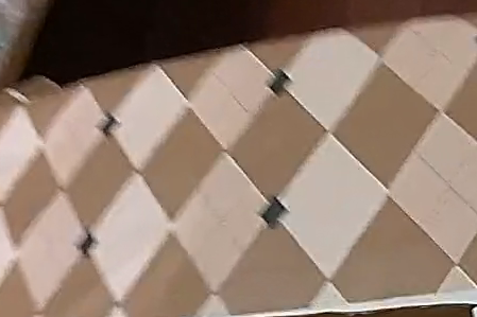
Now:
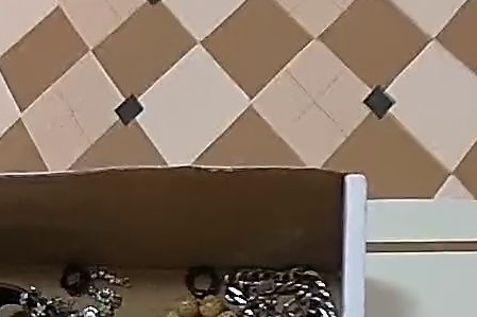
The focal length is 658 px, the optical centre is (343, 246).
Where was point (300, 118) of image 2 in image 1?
[436, 205]
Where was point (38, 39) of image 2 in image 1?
[175, 144]
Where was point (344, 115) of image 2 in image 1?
out of view
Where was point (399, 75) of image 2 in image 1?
out of view
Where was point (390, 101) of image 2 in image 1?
out of view
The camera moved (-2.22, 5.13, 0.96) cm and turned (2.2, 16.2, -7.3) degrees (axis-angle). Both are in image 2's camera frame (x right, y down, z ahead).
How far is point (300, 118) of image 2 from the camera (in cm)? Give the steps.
In image 1: (436, 205)
Lens distortion: small
Corrected for the turn = (436, 205) rotated by (-2.2, -16.2, 7.3) degrees = (252, 231)
Shift in y = 231 - 118 = 113 px
Pixels from centre = 231 - 246 = -15 px
Depth = (focal length * move down - pixels from centre * move ahead) / shift = (658 * 5.13 - (-15) * 0.96) / 113 = (3375.54 - (-14.4)) / 113 = 3389.94 / 113 = 30.0 cm
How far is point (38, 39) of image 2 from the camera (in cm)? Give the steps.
In image 1: (175, 144)
Lens distortion: too large to triangulate
Depth by eye ≈ 32.6 cm
